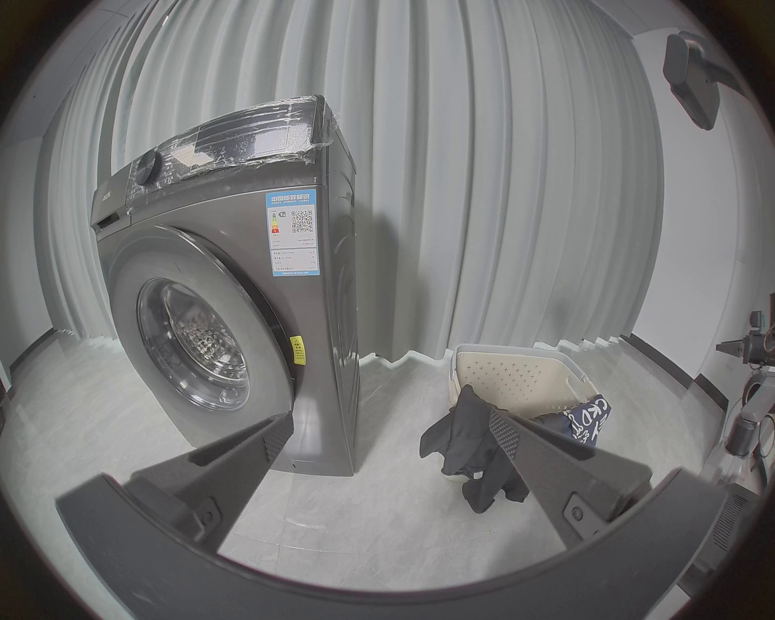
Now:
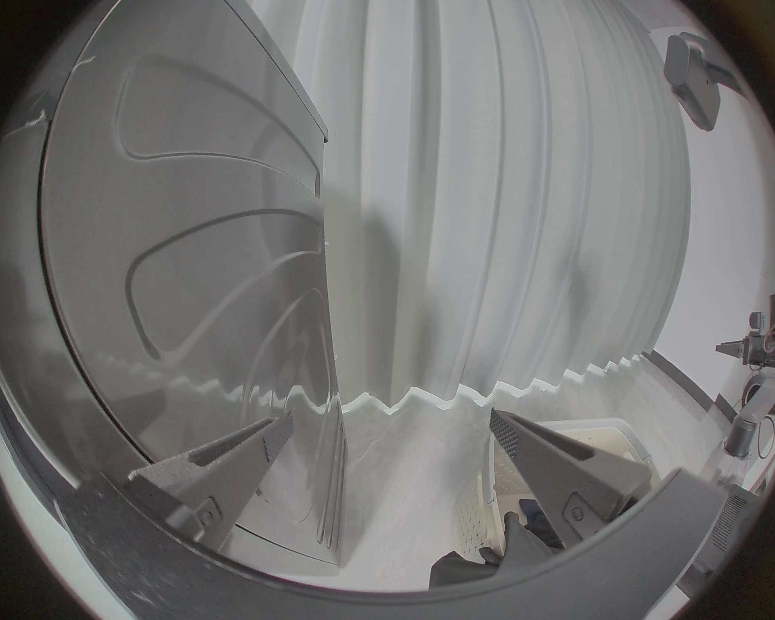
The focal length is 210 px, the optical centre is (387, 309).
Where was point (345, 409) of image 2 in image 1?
[357, 365]
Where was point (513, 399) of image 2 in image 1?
hidden
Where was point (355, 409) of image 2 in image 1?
[365, 364]
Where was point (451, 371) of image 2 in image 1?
[439, 334]
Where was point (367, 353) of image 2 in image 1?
[375, 319]
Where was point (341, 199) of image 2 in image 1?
[360, 208]
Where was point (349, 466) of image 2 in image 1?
[361, 401]
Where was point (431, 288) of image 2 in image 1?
[421, 270]
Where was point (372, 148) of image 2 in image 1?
[380, 173]
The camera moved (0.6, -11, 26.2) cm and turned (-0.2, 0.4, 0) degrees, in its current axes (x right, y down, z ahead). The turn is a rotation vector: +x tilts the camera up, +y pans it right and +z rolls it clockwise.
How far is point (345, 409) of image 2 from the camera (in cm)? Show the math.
Same point in image 1: (357, 365)
Lens distortion: too large to triangulate
Depth ≈ 74.4 cm
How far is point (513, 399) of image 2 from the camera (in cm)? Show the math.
Same point in image 1: hidden, so can't triangulate
Depth ≈ 79.5 cm
